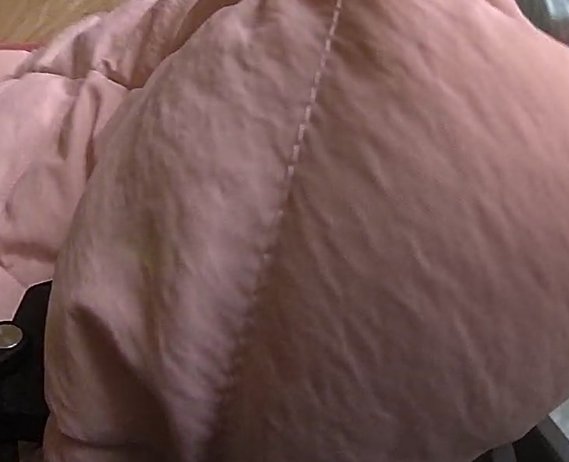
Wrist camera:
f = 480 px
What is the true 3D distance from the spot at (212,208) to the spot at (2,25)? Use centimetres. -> 68.1 centimetres
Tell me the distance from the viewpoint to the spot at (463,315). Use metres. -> 0.051 metres
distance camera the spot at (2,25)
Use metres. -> 0.545 metres
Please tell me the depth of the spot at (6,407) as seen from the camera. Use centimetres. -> 6.3 centimetres
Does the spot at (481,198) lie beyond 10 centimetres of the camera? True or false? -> False
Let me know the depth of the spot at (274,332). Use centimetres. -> 5.7 centimetres
